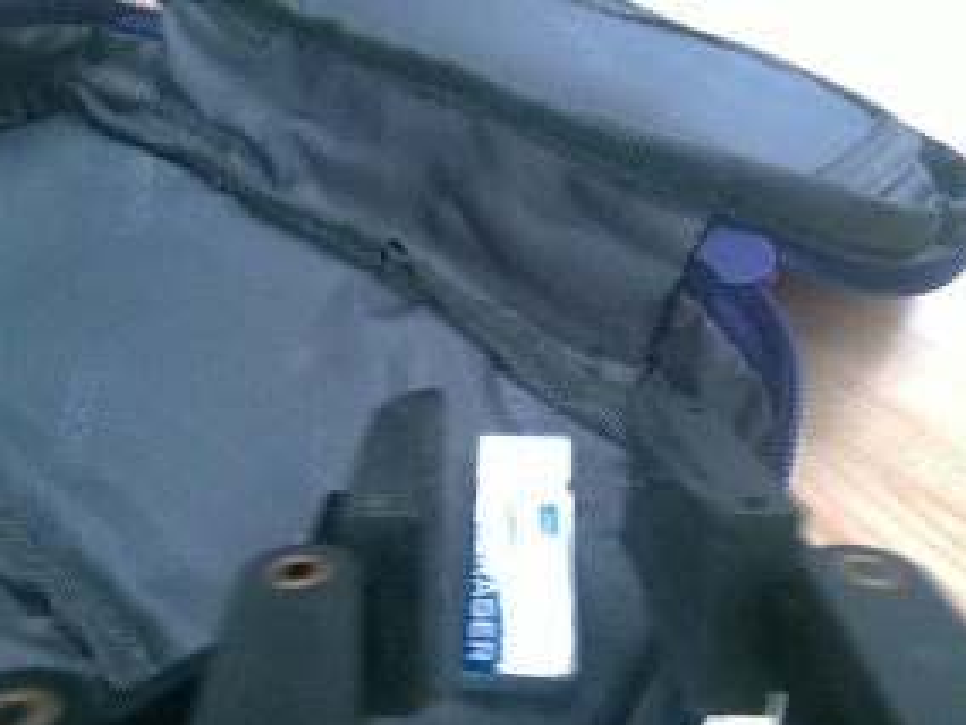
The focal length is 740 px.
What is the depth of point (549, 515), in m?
0.13
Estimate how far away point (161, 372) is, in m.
0.15
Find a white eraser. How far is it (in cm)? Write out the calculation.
Location: (525, 563)
Opposite edges: (520, 437), (520, 675)
Apparent size = 675 - 437 = 238 px
Physical size ≈ 4.2 cm
Depth = focal length * physical size / apparent size = 740 * 4.2 / 238 = 13.1 cm
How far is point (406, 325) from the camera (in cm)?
16.1
